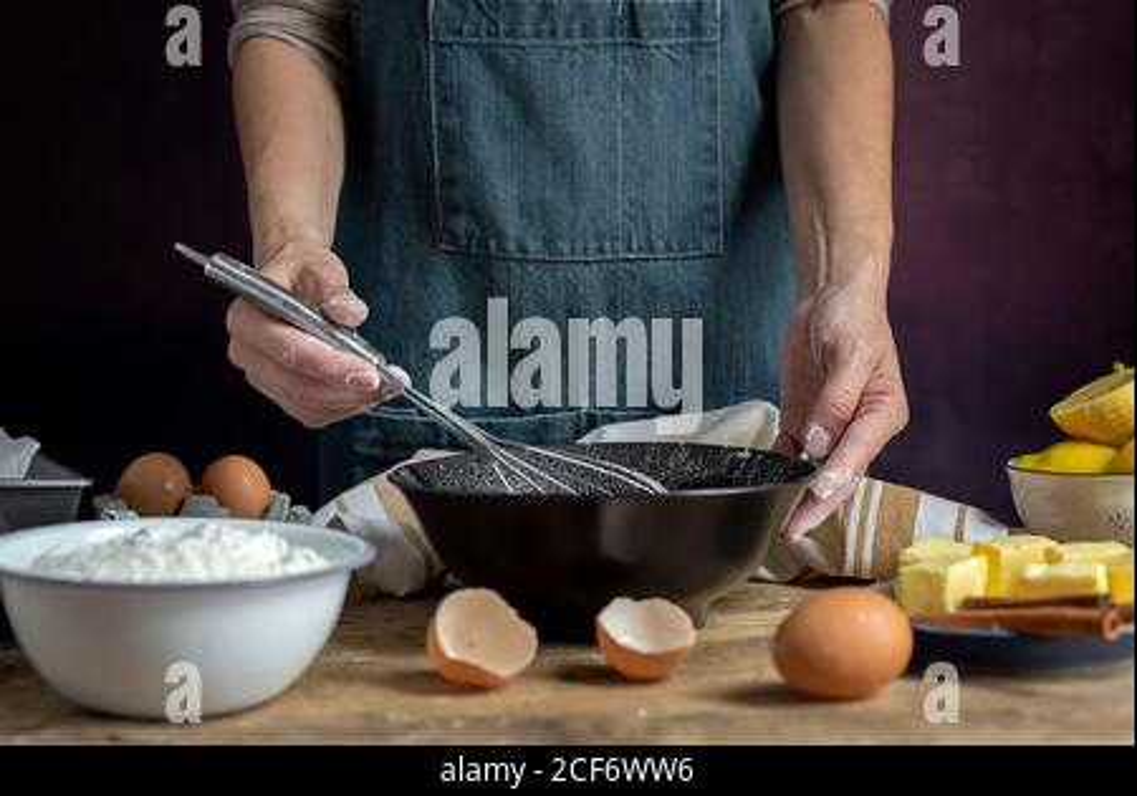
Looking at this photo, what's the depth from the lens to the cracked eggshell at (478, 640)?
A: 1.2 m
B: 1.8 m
A: 1.2 m

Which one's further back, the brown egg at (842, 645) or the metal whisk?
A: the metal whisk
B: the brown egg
A: the metal whisk

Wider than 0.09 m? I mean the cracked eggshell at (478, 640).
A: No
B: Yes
A: No

